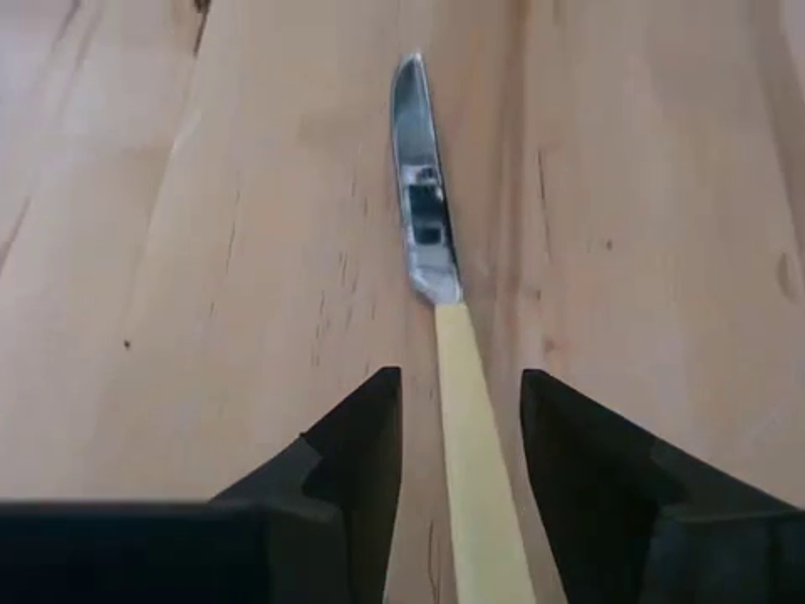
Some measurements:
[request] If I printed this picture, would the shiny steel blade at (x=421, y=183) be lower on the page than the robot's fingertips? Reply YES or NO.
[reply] NO
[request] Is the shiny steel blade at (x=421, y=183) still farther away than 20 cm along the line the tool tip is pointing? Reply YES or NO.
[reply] NO
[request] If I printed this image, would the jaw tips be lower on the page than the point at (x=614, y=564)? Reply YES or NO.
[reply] NO
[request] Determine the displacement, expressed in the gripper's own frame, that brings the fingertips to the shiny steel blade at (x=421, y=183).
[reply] left by 0.8 cm, up by 2.7 cm and forward by 9.2 cm
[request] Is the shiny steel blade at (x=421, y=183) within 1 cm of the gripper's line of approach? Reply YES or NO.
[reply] NO
